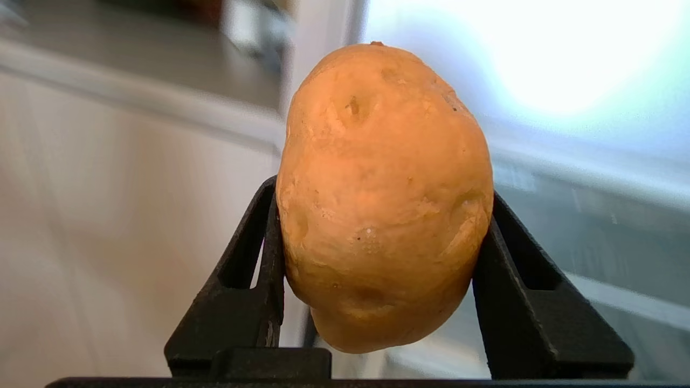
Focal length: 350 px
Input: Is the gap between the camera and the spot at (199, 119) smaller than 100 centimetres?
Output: yes
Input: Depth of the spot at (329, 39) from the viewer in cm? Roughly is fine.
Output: It's 37 centimetres away.
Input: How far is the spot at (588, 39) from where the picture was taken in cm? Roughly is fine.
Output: Approximately 25 centimetres.
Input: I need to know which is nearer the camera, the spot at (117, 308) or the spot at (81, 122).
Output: The spot at (81, 122) is closer to the camera.
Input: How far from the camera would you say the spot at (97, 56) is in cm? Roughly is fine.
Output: I'd say 52 centimetres.
